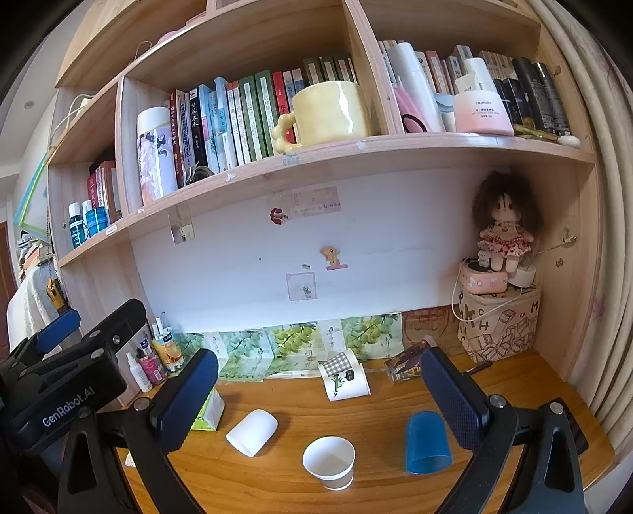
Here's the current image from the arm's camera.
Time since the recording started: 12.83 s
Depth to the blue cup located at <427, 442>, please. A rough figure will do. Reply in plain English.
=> Measured from the camera, the blue cup located at <427, 442> is 0.27 m away.
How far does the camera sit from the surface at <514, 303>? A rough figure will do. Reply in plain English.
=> Relative to the camera, the surface at <514, 303> sits at a depth of 0.40 m.
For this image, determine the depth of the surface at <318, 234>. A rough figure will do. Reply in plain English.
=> The surface at <318, 234> appears at a camera distance of 0.56 m.
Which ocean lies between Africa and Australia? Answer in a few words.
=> The Indian Ocean
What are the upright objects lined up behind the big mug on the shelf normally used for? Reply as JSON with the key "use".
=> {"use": "reading"}
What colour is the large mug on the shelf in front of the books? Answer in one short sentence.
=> The large mug is pale yellow.
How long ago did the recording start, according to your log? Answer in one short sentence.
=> The recording started 12.83 s ago.
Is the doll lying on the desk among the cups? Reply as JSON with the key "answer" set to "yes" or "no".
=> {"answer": "no"}
